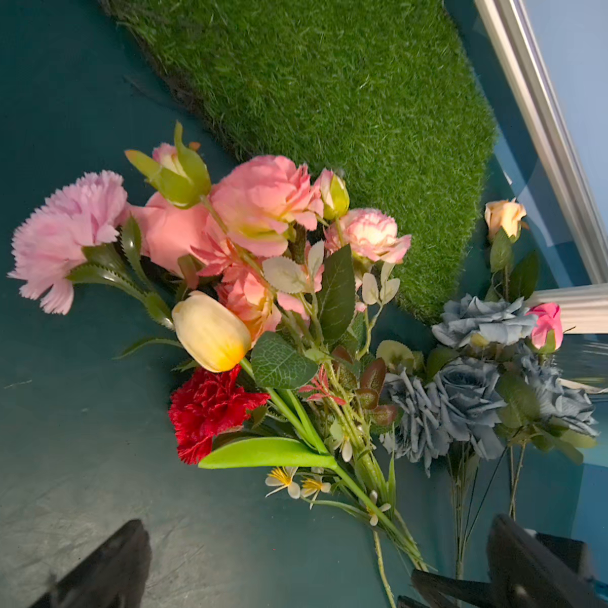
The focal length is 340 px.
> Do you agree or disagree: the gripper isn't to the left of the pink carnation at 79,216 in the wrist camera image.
agree
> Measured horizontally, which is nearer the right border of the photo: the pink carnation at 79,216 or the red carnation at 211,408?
the red carnation
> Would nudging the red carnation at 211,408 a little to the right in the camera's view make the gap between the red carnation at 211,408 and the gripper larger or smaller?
smaller
